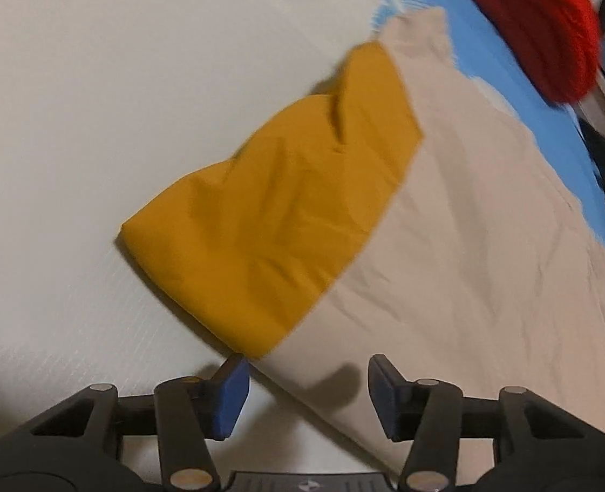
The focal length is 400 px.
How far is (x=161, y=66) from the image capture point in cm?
21.4

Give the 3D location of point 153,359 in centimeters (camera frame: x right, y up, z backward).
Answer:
(-6.5, -4.8, -15.9)

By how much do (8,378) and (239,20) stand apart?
0.904 ft

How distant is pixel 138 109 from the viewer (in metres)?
0.197

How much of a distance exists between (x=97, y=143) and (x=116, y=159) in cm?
1.4

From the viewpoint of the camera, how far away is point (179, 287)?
157 millimetres

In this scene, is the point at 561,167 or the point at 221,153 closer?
the point at 221,153

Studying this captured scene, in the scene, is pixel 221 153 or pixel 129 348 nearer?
pixel 129 348

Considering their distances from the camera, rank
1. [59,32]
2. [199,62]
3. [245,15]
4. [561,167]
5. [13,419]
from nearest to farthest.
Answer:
1. [13,419]
2. [59,32]
3. [199,62]
4. [245,15]
5. [561,167]

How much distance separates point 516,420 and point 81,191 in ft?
0.615

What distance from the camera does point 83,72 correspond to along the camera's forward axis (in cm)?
18.3

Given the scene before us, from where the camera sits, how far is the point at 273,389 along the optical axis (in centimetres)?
18.0

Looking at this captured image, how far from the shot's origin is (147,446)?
138 mm

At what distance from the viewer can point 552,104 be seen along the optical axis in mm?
786

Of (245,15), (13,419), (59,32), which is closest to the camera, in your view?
(13,419)

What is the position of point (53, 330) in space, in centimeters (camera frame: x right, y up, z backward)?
(-10.2, -3.3, -13.8)

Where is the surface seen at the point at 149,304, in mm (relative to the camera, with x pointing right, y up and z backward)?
(-68, -26, -167)

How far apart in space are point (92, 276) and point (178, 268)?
0.041 meters

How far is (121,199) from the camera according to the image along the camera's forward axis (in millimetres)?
175

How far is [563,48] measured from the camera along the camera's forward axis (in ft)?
2.123

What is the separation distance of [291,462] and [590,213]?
0.838 metres

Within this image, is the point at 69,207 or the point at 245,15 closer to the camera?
the point at 69,207

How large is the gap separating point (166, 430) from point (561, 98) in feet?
3.278
